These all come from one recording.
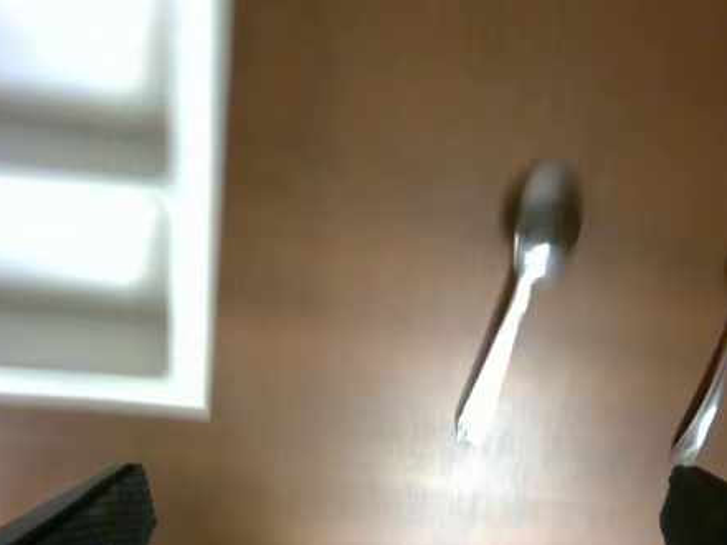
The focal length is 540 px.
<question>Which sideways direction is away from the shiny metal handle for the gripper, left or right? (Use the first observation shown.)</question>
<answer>left</answer>
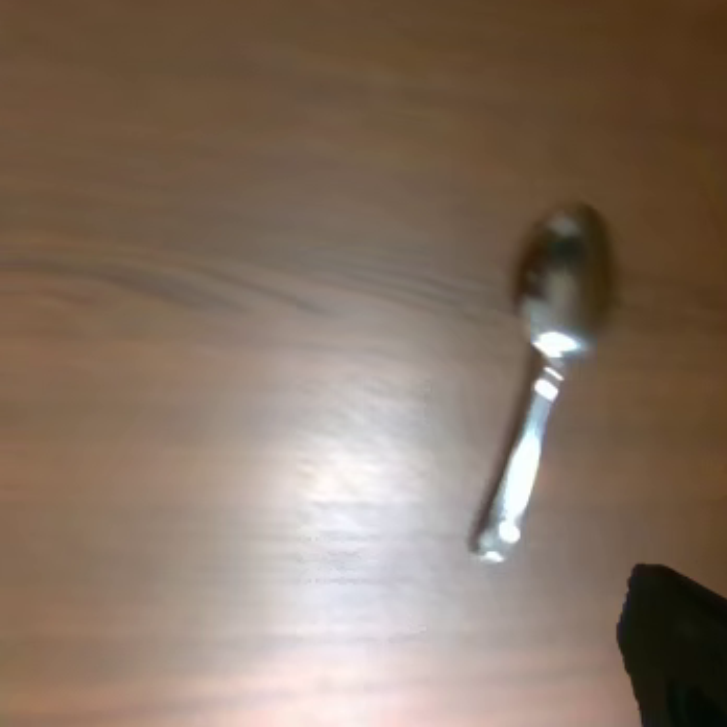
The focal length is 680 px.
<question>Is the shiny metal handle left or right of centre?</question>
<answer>right</answer>
